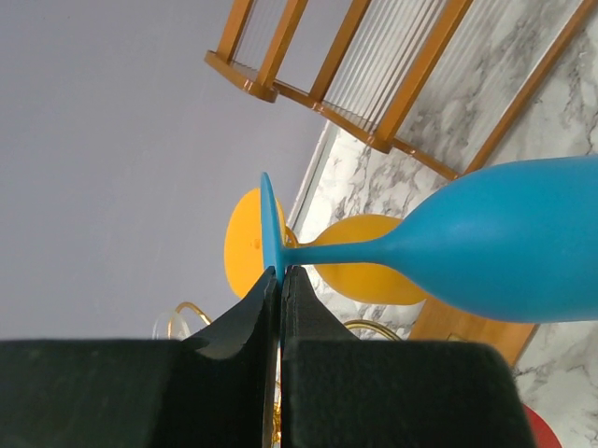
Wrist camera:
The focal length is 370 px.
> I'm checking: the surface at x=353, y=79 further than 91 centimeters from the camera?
no
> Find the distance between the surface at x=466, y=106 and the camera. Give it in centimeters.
47.9 centimeters, roughly.
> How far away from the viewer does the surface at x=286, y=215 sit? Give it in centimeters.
Roughly 72.3 centimeters.
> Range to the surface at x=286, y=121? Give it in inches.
About 24.7 inches from the camera.
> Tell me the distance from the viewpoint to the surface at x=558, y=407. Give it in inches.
15.3 inches.
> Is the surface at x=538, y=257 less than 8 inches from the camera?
yes
